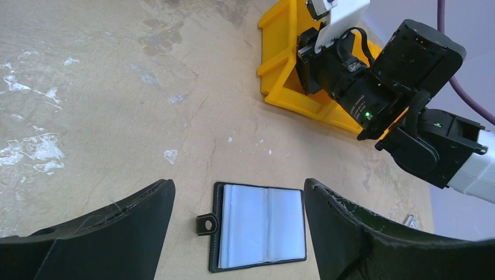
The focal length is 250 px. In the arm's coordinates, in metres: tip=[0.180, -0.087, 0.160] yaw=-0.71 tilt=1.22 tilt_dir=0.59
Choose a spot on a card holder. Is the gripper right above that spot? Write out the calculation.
Card holder: at (205, 221)
Spot straight below the gripper: (157, 199)
Offset right in the picture ~ 0.045 m
Offset up in the picture ~ -0.023 m
Picture right, in the arm's axes = (cos(yaw), sin(yaw)) = (cos(-0.71), sin(-0.71)) = (0.758, -0.652)
Picture up, in the arm's axes = (-sin(yaw), cos(yaw)) = (0.652, 0.758)
Move = offset right * picture right + offset up * picture up = 0.045 * (0.758, -0.652) + (-0.023) * (0.652, 0.758) = (0.019, -0.047) m
Goal = tip + move = (0.180, -0.087) + (0.019, -0.047) = (0.199, -0.134) m
Distance to move = sqrt(0.019**2 + (-0.047)**2) = 0.051 m
Lined up (within 0.02 m)? 0.051 >= 0.02, so no
